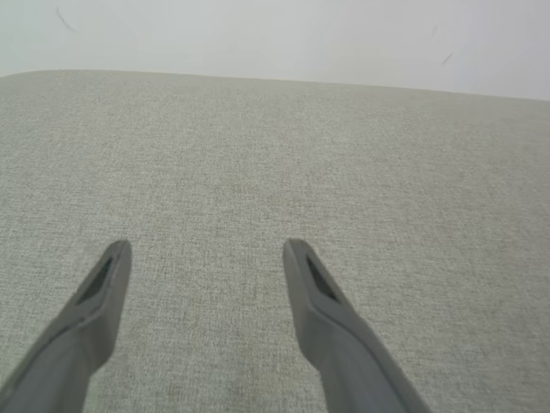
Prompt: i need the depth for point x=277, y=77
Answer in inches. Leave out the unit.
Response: 22.7

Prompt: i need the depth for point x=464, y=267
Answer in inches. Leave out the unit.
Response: 8.2

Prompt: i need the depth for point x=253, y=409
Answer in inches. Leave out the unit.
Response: 5.5

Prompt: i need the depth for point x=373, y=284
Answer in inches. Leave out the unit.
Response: 7.5

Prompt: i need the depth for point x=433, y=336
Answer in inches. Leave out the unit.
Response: 6.8

